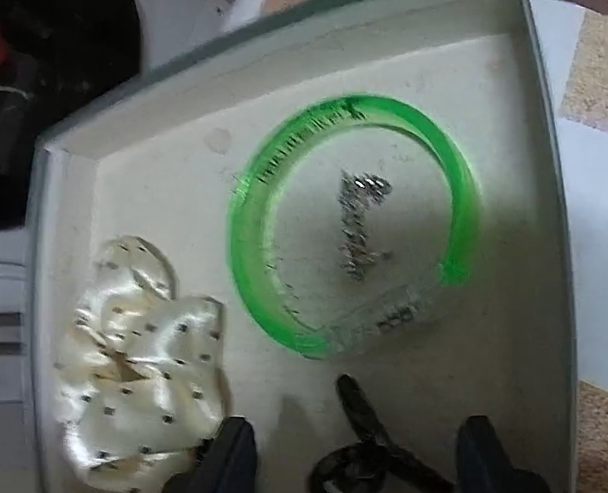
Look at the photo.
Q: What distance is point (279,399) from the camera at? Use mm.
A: 157 mm
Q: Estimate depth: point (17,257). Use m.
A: 0.765 m
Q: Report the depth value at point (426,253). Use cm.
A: 13.6 cm
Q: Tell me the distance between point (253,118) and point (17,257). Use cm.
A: 75.4 cm
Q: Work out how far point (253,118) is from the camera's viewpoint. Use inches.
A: 7.1 in
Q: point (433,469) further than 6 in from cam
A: No
